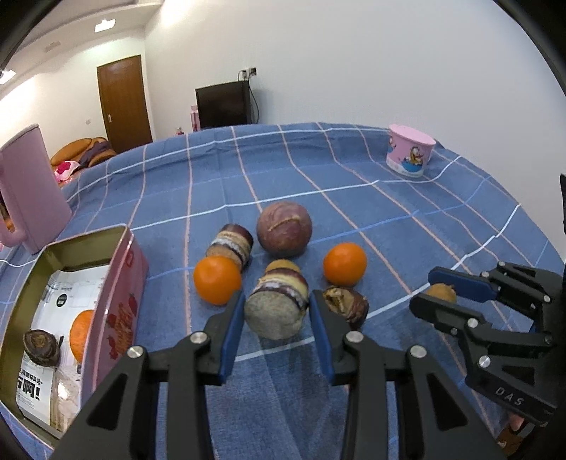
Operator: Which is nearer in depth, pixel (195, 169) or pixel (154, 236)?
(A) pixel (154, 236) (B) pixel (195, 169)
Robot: A
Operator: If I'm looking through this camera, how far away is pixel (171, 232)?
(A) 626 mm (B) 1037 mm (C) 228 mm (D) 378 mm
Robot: C
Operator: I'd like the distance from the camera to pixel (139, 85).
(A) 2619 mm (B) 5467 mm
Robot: A
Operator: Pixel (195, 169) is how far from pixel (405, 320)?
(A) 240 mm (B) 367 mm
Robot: B
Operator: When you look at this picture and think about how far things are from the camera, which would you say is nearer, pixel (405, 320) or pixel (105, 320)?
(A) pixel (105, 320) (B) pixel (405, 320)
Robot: A
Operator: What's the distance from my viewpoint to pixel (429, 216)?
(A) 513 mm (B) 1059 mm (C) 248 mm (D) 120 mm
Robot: C
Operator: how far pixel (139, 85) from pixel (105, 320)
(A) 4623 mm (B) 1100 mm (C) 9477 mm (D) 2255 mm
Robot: A
